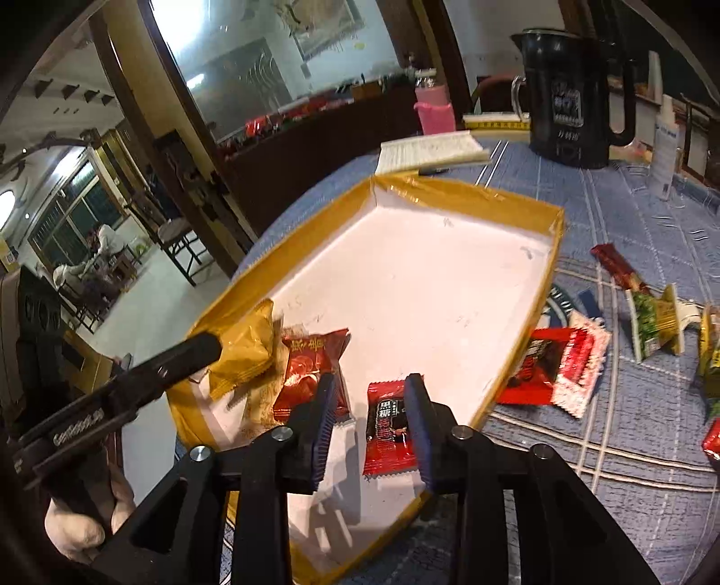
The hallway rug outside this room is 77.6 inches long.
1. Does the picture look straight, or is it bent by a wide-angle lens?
It looks bent and tilted, as if taken through a wide-angle lens.
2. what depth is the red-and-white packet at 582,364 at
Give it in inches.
Maybe 5.3 in.
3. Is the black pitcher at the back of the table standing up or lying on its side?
The black pitcher is standing upright.
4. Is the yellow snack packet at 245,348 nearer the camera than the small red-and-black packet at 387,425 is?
No
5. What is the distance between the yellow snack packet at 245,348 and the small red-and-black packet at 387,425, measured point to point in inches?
About 4.4 in.
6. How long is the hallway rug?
The hallway rug is 77.6 inches long.
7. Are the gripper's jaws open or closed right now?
The gripper's jaws are open.
